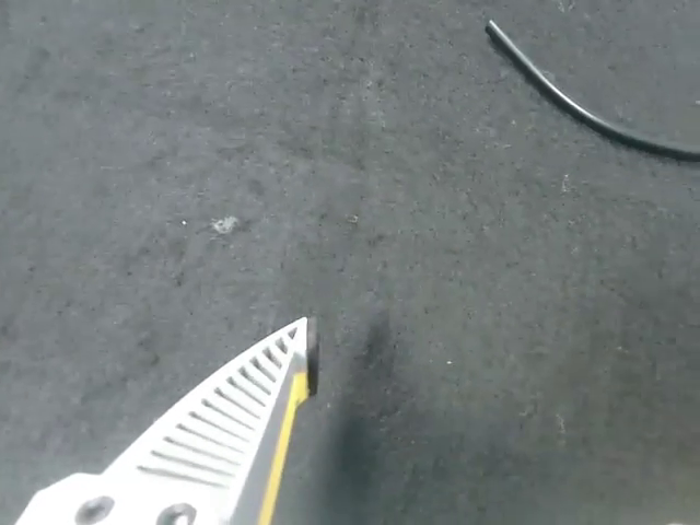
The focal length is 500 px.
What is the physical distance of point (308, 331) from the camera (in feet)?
0.402

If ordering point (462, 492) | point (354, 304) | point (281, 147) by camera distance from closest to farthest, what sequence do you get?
point (462, 492), point (354, 304), point (281, 147)

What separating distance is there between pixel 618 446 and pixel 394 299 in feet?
0.236

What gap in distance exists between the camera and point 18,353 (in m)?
0.151

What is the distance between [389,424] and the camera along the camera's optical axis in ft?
0.454

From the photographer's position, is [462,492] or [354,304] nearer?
[462,492]

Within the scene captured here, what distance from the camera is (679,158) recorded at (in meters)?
0.167

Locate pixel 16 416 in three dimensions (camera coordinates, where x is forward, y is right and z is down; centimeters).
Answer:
(14.4, -9.3, 4.6)

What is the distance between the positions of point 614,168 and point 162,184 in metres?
0.152

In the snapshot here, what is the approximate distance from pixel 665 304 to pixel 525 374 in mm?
48

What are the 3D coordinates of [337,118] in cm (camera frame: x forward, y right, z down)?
(17.9, 0.0, -5.0)

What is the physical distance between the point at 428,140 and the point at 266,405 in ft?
0.368

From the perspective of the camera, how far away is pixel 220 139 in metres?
0.178

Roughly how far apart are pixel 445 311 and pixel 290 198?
0.206 ft

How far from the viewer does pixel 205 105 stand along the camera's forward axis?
0.184 meters

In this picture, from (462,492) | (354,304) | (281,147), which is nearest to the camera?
(462,492)

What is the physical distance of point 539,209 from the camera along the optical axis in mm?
162

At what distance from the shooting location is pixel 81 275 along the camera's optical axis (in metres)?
0.160

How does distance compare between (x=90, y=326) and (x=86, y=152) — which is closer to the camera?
(x=90, y=326)

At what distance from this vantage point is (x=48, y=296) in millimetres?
158

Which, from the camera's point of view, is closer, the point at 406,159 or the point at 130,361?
the point at 130,361

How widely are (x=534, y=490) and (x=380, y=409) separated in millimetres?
45

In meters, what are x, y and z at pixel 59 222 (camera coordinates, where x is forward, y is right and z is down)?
(0.168, -0.094, -0.011)
